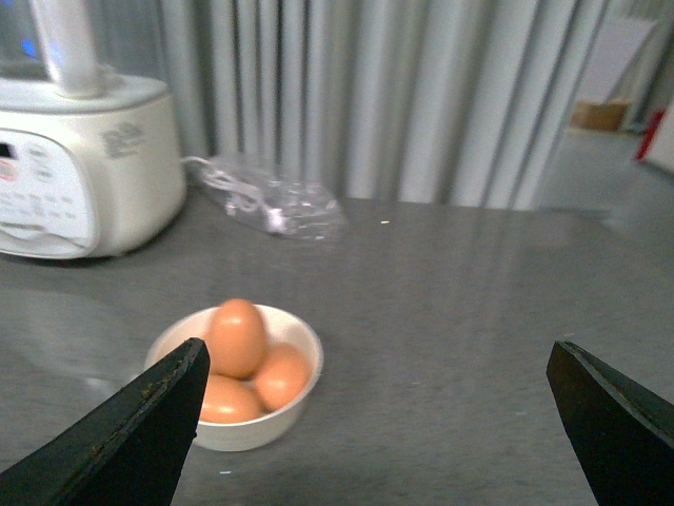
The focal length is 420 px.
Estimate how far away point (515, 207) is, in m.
0.725
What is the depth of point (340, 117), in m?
0.664
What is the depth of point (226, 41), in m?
0.575
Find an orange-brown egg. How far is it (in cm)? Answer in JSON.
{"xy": [284, 373], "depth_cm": 29.6}
